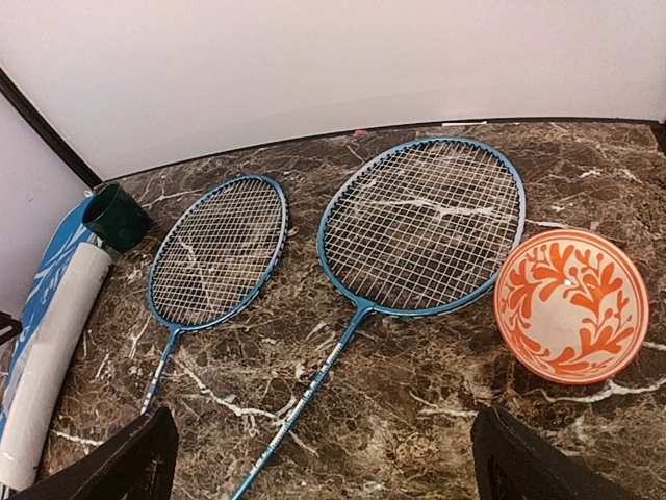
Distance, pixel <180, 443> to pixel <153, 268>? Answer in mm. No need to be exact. 244 millimeters
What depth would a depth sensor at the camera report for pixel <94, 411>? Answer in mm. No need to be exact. 358 millimeters
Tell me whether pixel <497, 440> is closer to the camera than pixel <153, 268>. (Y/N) Y
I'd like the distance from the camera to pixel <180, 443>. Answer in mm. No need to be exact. 298 millimeters
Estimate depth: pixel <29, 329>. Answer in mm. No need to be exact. 479 millimeters
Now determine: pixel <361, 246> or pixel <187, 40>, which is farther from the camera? pixel <187, 40>
